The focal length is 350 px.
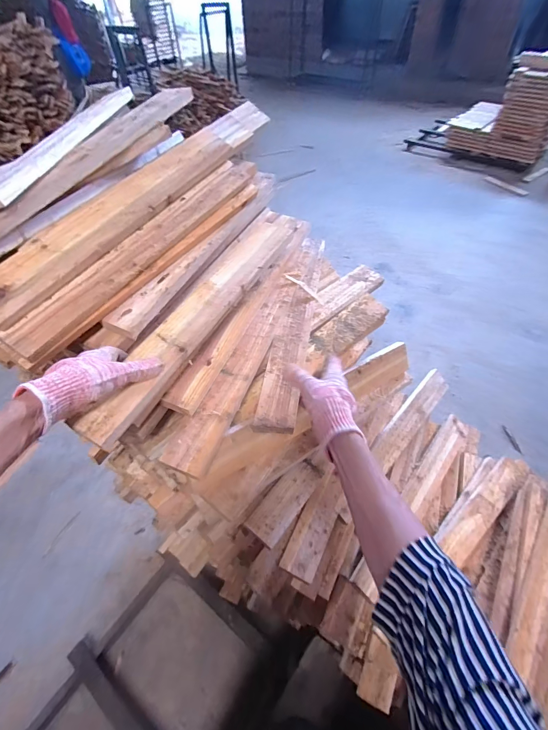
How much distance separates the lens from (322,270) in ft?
2.595

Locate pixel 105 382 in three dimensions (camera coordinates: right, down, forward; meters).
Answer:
(-0.191, 0.020, 0.400)

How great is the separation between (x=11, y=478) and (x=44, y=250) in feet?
6.343

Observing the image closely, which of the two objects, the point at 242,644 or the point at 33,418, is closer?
the point at 33,418

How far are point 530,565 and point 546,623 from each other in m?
0.093

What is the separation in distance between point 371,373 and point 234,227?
388 mm

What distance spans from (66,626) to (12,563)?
0.410 metres

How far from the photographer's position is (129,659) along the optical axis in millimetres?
1428

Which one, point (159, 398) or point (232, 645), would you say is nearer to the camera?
point (159, 398)

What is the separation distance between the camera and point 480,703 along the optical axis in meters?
0.227

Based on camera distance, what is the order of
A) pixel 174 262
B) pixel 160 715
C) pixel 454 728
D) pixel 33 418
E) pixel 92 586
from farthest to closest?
pixel 92 586, pixel 160 715, pixel 174 262, pixel 33 418, pixel 454 728

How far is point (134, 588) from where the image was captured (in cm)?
160.9

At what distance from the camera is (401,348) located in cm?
74.5

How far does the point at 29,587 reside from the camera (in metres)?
1.626

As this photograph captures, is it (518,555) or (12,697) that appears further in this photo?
(12,697)

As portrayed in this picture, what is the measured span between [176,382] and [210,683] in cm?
145.5

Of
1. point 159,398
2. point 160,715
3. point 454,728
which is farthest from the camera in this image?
point 160,715

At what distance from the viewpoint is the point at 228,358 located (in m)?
0.570

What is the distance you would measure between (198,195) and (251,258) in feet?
0.471

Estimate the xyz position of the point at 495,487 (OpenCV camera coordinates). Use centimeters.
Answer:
(53.5, 29.7, 85.4)

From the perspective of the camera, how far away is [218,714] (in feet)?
4.286

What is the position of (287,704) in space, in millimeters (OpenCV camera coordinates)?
(40, 1009, 1050)

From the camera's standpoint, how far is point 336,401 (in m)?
0.449
